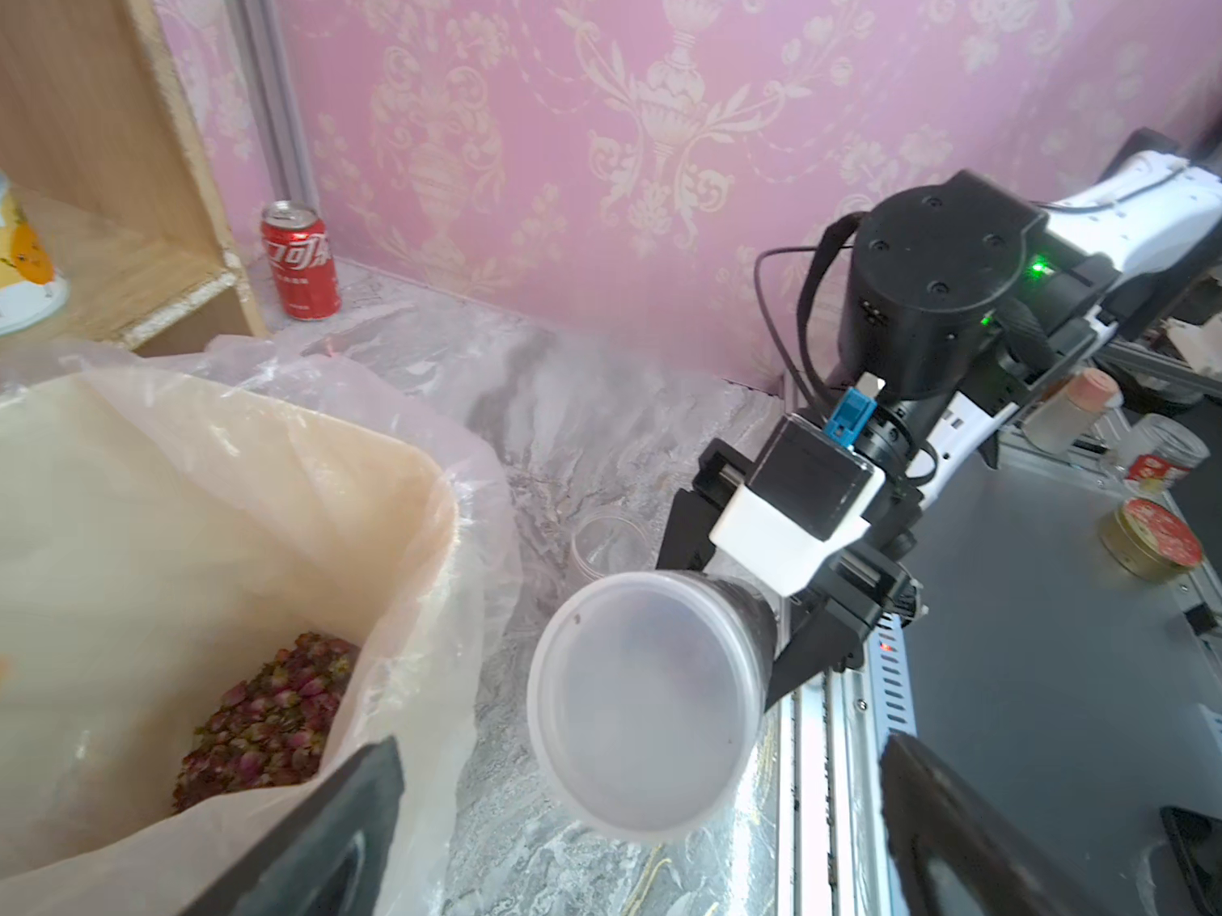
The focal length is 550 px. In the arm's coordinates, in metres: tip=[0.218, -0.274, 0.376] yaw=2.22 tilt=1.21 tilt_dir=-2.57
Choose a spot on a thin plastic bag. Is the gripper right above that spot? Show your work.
Thin plastic bag: at (137, 517)
Where the gripper would land: (608, 814)
Offset right in the image ≈ -0.235 m
Offset up in the image ≈ 0.144 m
Image right, in the arm's axes = (cos(yaw), sin(yaw)) = (cos(2.22), sin(2.22)) = (-0.605, 0.797)
Image up, in the arm's axes = (-sin(yaw), cos(yaw)) = (-0.797, -0.605)
Move = offset right · image right + offset up · image up = -0.235 · (-0.605, 0.797) + 0.144 · (-0.797, -0.605) = (0.027, -0.274) m
New position = tip + move = (0.218, -0.274) + (0.027, -0.274) = (0.245, -0.548) m
Distance to move = √(0.027² + (-0.274)²) = 0.275 m
Lined up (within 0.02 m)? 0.275 ≥ 0.02, so no
